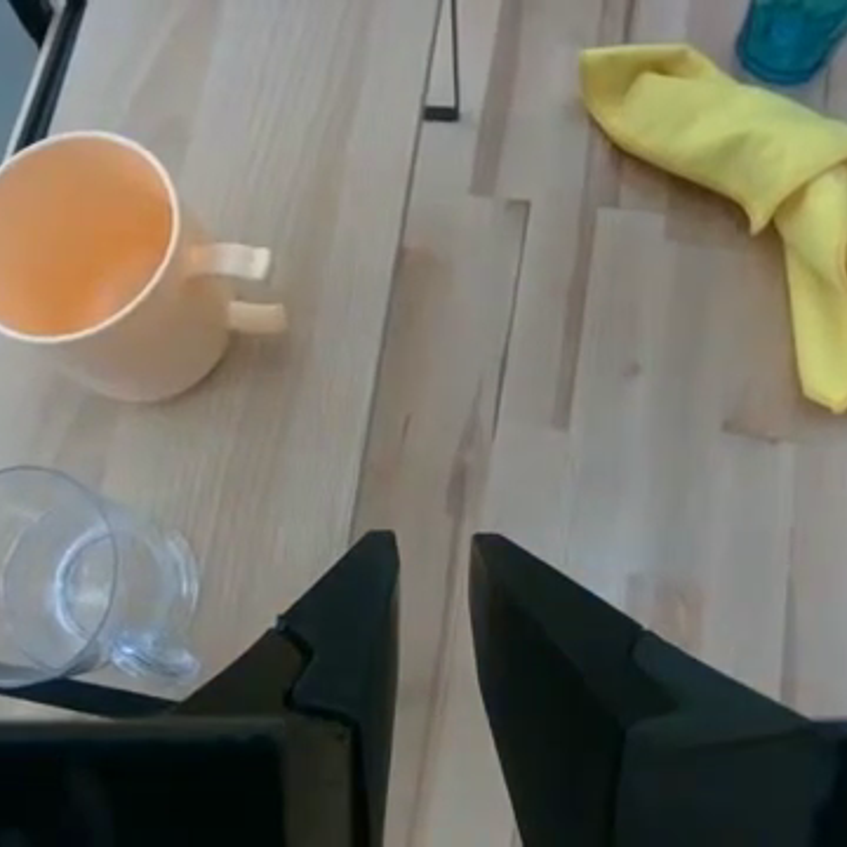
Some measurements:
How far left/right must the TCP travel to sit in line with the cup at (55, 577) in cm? It's 14.6 cm left.
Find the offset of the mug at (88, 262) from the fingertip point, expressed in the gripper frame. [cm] 12.6 cm left, 1.4 cm up and 22.6 cm forward from the fingertips.
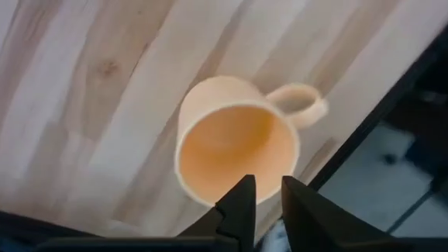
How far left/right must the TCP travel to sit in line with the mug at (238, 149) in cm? It's 1.9 cm left.
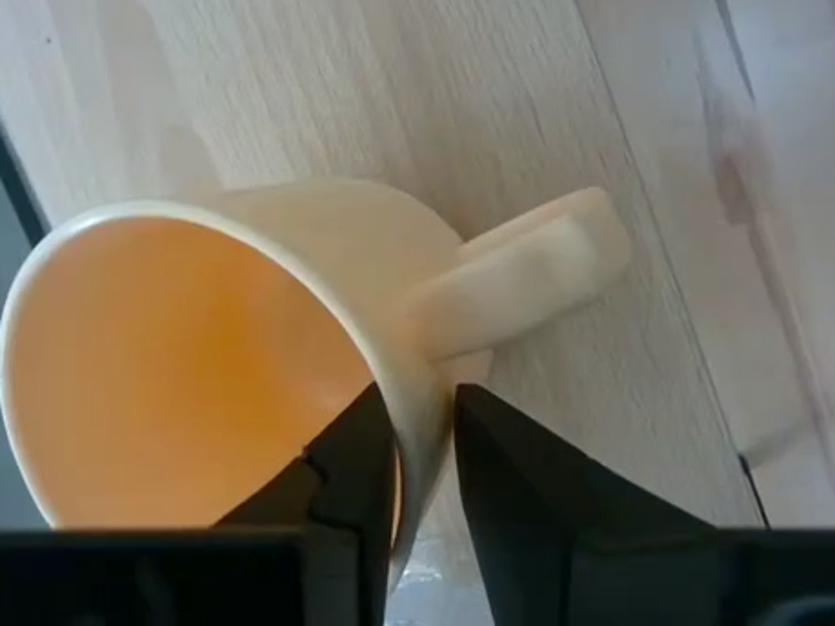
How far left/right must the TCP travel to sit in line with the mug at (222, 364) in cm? It's 5.0 cm left.
